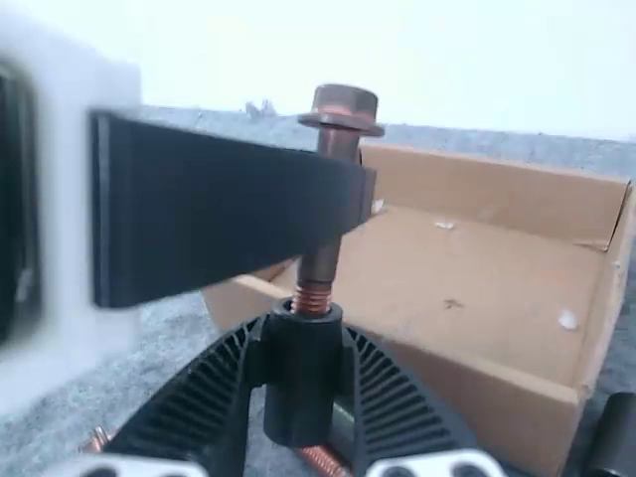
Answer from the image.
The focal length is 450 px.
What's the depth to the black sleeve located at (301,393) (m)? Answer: 0.112m
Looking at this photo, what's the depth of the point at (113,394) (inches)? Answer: 8.0in
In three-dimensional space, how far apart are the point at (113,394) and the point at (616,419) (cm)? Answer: 19.8cm
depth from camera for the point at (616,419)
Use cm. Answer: 14.9cm
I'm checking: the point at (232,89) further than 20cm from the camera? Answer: Yes
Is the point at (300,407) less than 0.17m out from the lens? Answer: Yes
